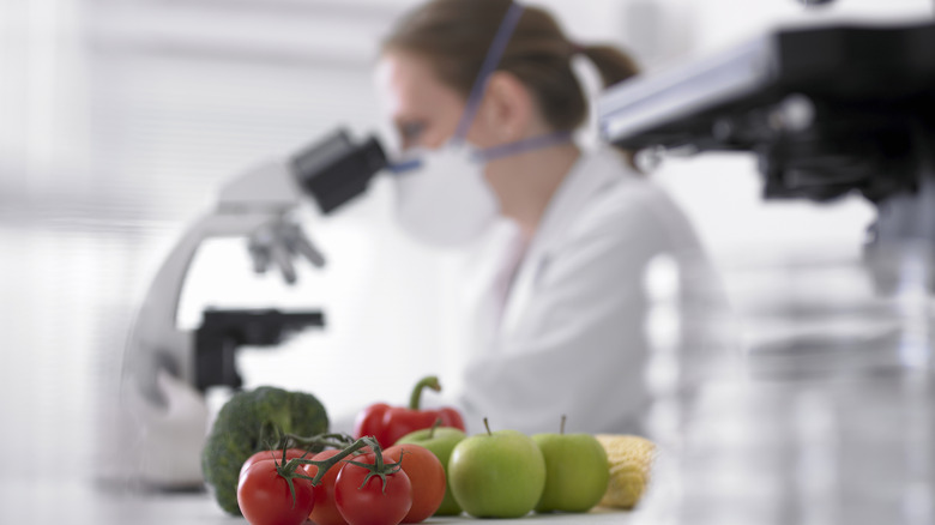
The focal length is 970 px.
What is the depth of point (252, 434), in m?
0.850
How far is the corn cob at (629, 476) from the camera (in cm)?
85.6
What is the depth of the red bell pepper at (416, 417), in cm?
90.7
